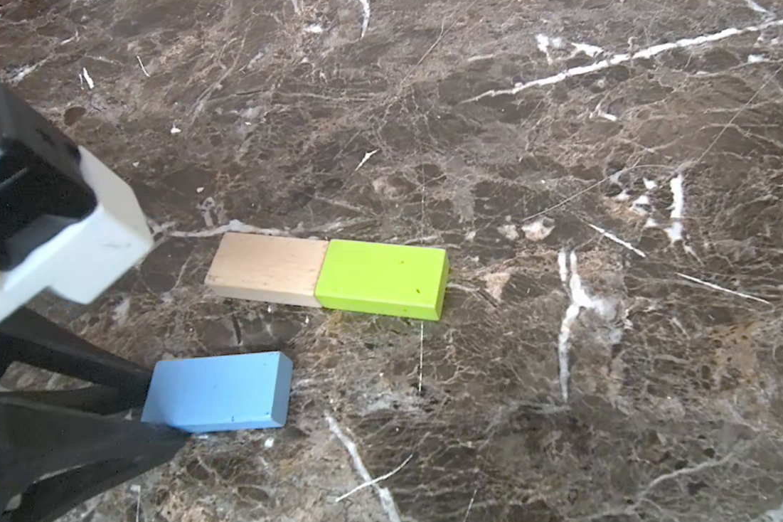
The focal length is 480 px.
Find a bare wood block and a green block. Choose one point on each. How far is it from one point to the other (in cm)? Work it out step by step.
Bare wood block: at (264, 268), depth ≈ 23.8 cm
Green block: at (373, 277), depth ≈ 22.8 cm
Gap in the image plane ≈ 5.6 cm
Depth gap = 23.8 - 22.8 = 1.0 cm
Total distance = sqrt(gap in the image plane^2 + depth gap^2) = sqrt(5.6^2 + 1.0^2) = 5.7 cm
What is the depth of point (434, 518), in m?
0.192
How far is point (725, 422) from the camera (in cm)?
19.6
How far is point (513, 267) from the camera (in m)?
0.240
